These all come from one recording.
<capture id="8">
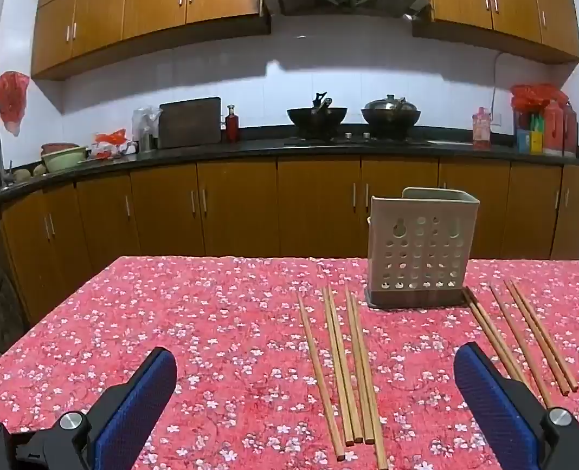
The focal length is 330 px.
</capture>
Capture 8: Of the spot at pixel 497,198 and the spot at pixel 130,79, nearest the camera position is the spot at pixel 497,198.
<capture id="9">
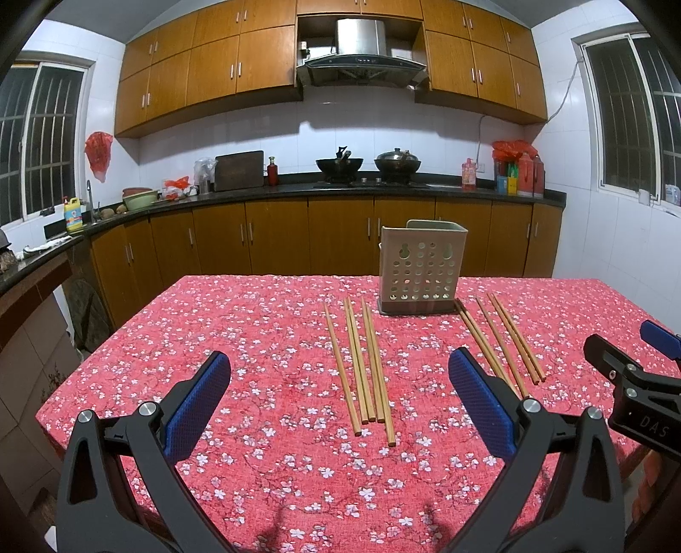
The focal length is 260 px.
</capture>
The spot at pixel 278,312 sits 1.4 feet from the camera.
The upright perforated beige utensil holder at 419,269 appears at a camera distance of 1.3 feet.
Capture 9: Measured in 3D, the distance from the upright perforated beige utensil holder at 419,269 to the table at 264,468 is 1.1 feet.
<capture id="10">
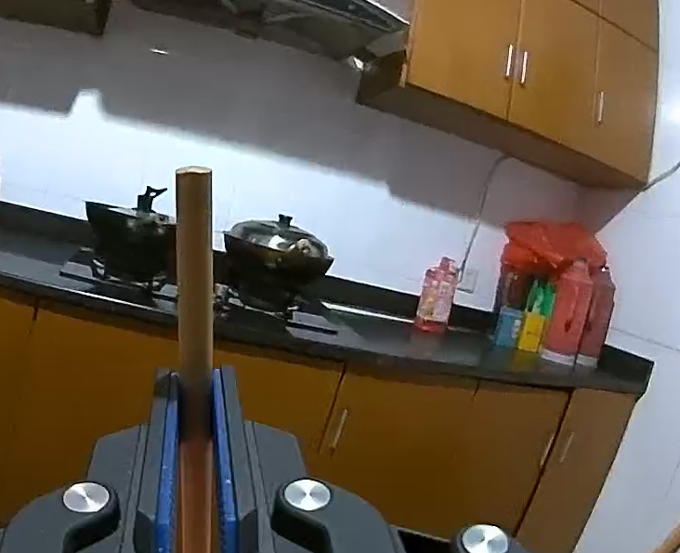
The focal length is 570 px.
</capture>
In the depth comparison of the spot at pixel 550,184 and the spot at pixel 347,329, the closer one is the spot at pixel 347,329.
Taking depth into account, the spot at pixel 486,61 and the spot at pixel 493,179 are 1.9 feet apart.
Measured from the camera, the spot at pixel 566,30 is 5.9 feet away.
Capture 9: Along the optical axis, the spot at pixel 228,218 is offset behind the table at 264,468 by 4.3 feet.
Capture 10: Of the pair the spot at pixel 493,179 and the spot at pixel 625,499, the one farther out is the spot at pixel 493,179.
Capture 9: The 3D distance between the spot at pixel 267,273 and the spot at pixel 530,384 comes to 5.1 feet.
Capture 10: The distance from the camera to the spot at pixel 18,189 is 5.3 feet.
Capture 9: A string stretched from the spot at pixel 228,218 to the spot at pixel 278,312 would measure 4.2 feet.
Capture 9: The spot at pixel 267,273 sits 5.3 feet from the camera.
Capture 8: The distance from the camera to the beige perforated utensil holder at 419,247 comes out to 1.3 feet.
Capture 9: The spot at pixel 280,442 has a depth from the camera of 0.7 feet.
